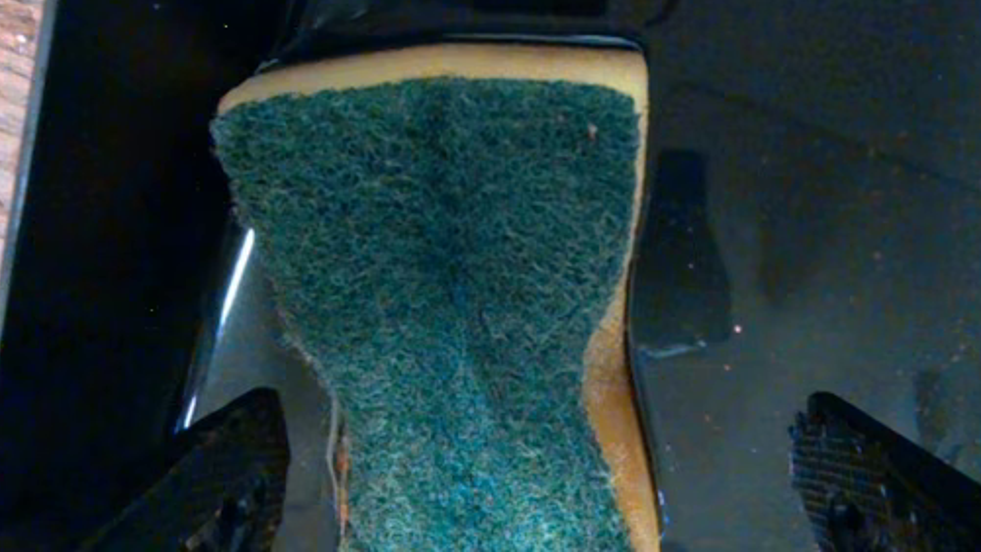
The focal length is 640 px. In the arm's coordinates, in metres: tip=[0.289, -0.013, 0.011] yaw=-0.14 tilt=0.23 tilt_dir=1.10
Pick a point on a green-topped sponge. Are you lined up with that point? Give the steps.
Green-topped sponge: at (449, 298)
Spot straight below the gripper: (534, 425)
Gap right in the image ≈ -0.012 m
Gap up in the image ≈ 0.023 m
Image right, in the arm's axes = (cos(yaw), sin(yaw)) = (cos(-0.14), sin(-0.14)) = (0.990, -0.140)
Image up, in the arm's axes = (-sin(yaw), cos(yaw)) = (0.140, 0.990)
Move = gap right · image right + gap up · image up = -0.012 · (0.990, -0.140) + 0.023 · (0.140, 0.990) = (-0.009, 0.024) m
New position = tip + move = (0.289, -0.013) + (-0.009, 0.024) = (0.280, 0.011) m
Distance to move = √((-0.009)² + 0.024²) = 0.026 m
Lined up (within 0.02 m)? 0.026 ≥ 0.02, so no
